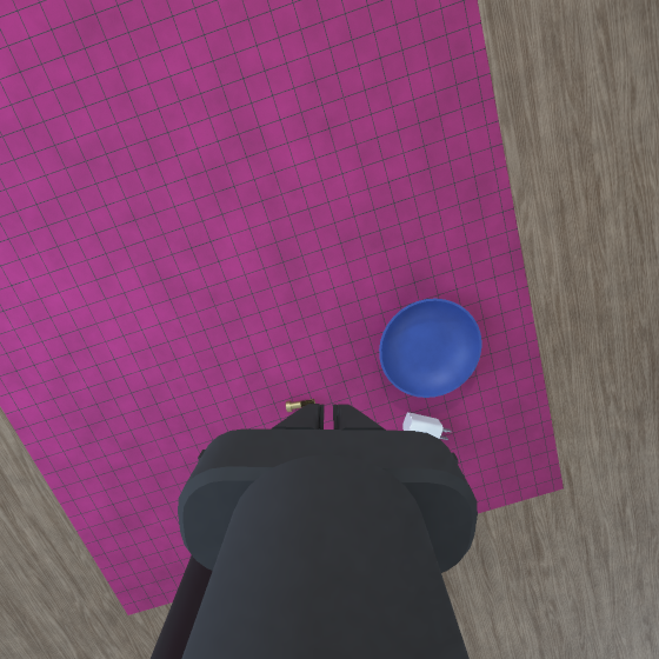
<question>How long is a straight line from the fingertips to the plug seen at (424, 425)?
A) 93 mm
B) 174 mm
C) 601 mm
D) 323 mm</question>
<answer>D)</answer>
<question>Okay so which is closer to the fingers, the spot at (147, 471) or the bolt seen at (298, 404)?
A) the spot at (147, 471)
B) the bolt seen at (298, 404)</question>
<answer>B)</answer>
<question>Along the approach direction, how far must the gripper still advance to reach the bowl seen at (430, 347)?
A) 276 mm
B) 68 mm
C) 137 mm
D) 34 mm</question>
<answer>A)</answer>
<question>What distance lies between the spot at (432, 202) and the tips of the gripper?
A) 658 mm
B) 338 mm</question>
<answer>B)</answer>
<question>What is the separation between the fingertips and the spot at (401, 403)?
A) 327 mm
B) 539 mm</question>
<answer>A)</answer>
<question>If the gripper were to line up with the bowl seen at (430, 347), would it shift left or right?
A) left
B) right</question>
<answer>B)</answer>
